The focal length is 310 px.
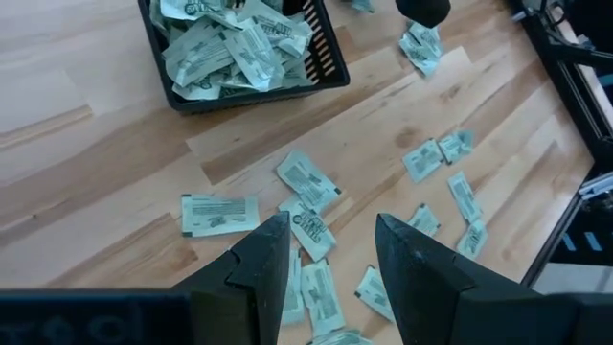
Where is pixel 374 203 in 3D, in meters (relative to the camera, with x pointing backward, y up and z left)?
(-0.333, -0.030, -0.071)

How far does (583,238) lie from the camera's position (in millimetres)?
661

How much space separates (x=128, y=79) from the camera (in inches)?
9.77

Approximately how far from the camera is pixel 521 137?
1.600 feet

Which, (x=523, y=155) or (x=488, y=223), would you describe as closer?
(x=488, y=223)

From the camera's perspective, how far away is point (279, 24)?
26.5 centimetres

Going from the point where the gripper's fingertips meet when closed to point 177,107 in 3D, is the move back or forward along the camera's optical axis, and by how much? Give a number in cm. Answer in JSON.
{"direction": "forward", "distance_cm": 9.8}

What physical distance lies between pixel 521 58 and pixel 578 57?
0.098m

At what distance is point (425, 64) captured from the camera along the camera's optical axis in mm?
412

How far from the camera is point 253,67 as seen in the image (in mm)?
255

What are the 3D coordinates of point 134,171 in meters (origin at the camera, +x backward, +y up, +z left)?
(-0.237, 0.004, 0.134)

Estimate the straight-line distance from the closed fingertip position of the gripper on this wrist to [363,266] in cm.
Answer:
22.0

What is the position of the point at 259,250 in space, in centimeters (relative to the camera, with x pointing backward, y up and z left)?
(-7.6, -1.8, 1.2)

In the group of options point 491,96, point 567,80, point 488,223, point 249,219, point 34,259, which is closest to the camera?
point 34,259

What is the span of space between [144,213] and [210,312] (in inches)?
8.88

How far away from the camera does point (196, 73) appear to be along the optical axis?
0.794ft

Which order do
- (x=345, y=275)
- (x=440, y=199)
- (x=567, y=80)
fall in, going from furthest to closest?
1. (x=567, y=80)
2. (x=440, y=199)
3. (x=345, y=275)

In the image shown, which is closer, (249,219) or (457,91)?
(249,219)

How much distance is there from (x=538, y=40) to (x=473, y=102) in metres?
0.250

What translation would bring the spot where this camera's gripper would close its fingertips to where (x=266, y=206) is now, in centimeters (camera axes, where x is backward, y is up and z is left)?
(-17.0, -0.9, 4.8)

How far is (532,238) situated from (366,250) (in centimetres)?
29.8

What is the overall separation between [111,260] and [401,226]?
0.708ft

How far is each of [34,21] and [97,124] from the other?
8.6 cm

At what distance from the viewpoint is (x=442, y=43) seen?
0.443m

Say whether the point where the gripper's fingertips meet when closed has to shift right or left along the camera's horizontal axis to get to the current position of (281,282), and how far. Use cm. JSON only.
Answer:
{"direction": "left", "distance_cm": 1.8}

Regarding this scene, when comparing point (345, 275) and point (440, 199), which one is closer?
point (345, 275)

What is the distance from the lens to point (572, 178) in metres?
0.536
